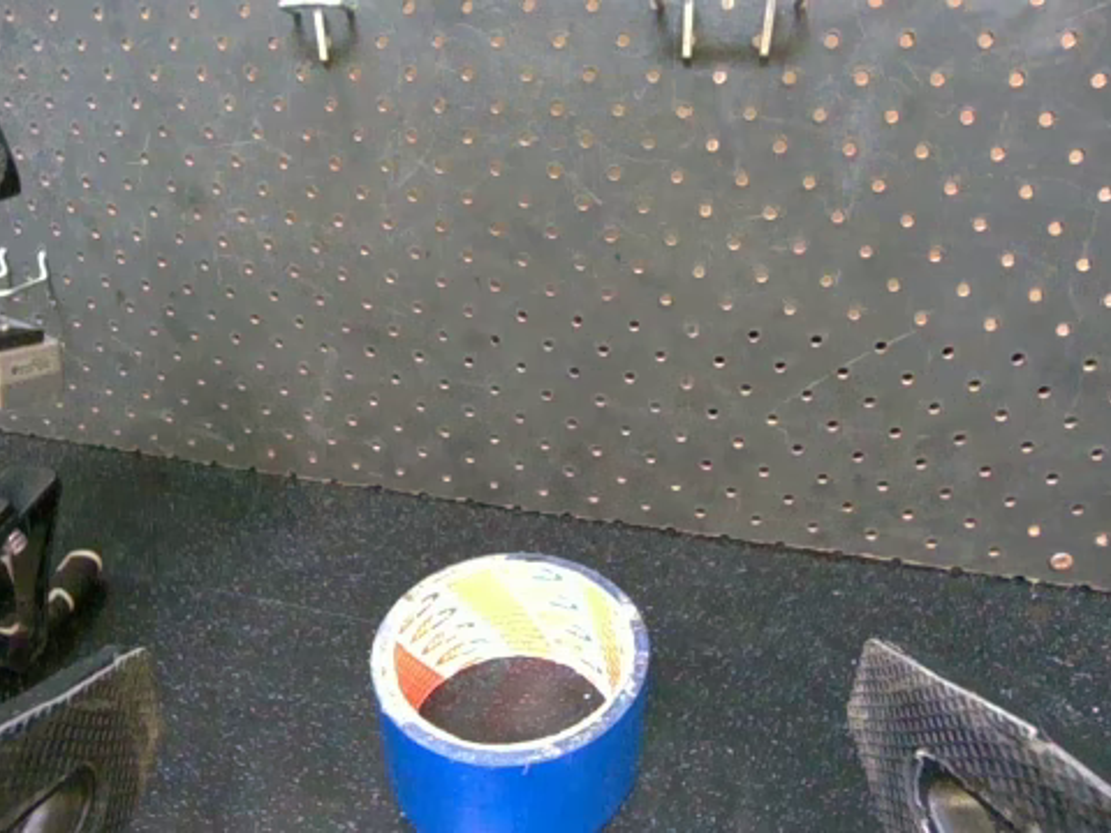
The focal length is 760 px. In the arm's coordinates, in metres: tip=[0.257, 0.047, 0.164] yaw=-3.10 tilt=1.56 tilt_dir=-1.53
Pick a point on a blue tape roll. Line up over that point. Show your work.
Blue tape roll: pixel (510, 681)
Spot straight below the gripper: below the picture
Offset right in the picture ≈ -0.002 m
Offset up in the picture ≈ 0.135 m
Picture right, in the arm's axes = (cos(yaw), sin(yaw)) = (cos(-3.10), sin(-3.10)) = (-0.999, -0.042)
Picture up, in the arm's axes = (-sin(yaw), cos(yaw)) = (0.042, -0.999)
Move = offset right * picture right + offset up * picture up = -0.002 * (-0.999, -0.042) + 0.135 * (0.042, -0.999) = (0.008, -0.135) m
Target = tip + move = (0.257, 0.047) + (0.008, -0.135) = (0.265, -0.088) m
Distance to move = sqrt(0.008^2 + (-0.135)^2) = 0.135 m
Lined up before moving (within 0.02 m)? 0.135 >= 0.02, so no
